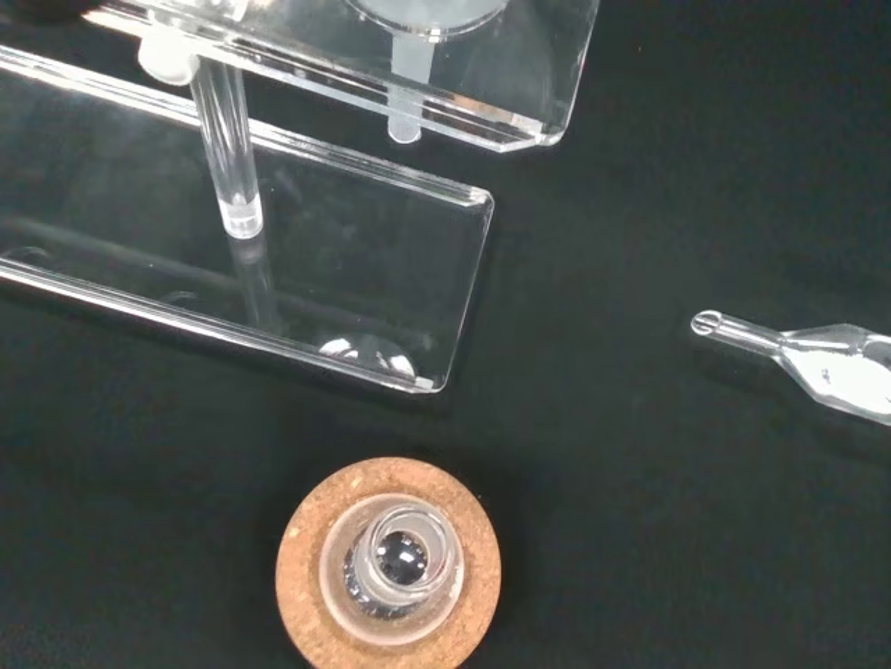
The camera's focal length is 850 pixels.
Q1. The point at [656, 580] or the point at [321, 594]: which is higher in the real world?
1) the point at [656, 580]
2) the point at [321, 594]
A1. 2) the point at [321, 594]

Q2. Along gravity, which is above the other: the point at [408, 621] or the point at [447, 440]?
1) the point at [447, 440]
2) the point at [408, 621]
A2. 2) the point at [408, 621]

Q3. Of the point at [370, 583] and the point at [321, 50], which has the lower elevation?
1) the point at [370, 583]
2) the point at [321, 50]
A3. 1) the point at [370, 583]

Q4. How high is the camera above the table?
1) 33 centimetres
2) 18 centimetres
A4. 1) 33 centimetres

